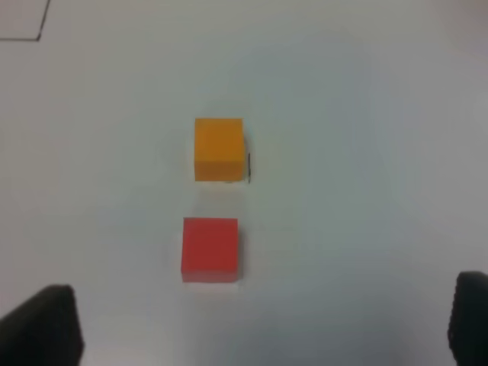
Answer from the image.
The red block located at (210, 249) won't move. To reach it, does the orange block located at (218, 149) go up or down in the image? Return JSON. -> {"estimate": "down"}
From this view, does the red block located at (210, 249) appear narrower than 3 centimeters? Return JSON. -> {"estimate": false}
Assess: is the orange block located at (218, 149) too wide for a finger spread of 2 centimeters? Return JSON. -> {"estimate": true}
